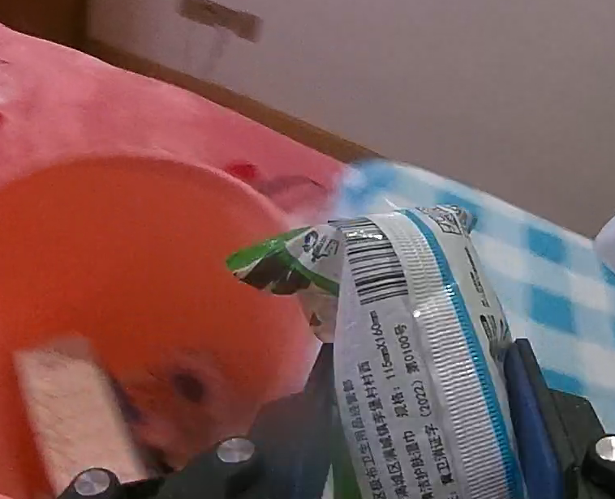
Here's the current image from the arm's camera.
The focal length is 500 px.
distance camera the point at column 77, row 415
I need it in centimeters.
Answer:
Maybe 27.3 cm.
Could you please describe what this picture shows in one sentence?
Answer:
A gripper holds a mostly white plastic package with a barcode and Chinese text, beside an orange container with items inside, with a pink cloth and a blue-and-white checkered cloth behind.
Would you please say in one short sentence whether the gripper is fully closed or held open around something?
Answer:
The gripper is partly open, with its jaws closed around a package.
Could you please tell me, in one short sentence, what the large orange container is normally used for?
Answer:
It is normally used for holding or carrying things.
